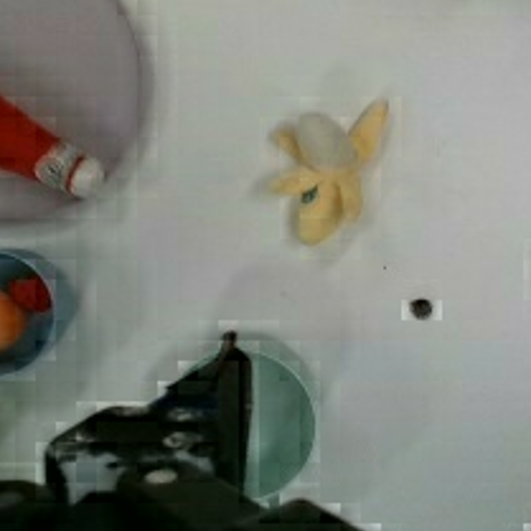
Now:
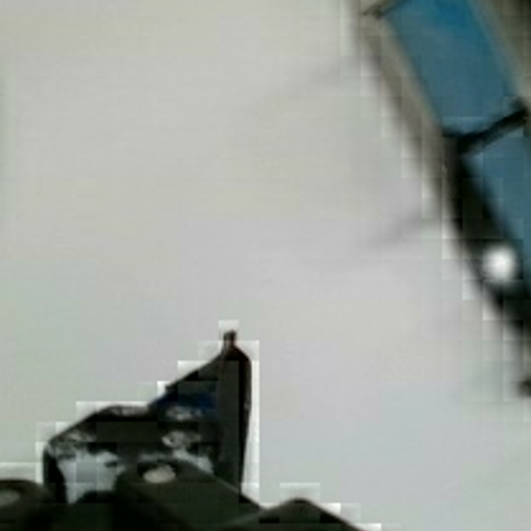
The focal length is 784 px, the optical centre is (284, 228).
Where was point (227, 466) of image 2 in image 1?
on the gripper
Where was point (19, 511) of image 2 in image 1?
on the gripper
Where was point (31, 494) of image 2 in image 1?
on the gripper
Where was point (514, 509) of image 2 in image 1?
out of view
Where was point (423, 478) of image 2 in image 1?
out of view
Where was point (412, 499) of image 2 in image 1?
out of view
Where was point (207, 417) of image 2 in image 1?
on the gripper
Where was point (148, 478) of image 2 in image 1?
on the gripper
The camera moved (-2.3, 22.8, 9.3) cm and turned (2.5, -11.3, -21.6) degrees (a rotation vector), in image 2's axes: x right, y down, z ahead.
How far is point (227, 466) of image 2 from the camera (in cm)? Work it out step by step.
In image 1: it moves with the camera, so can't triangulate
Depth by eye: about 11.5 cm
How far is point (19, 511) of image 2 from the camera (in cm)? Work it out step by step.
In image 1: it moves with the camera, so can't triangulate
Depth by eye: about 9.2 cm
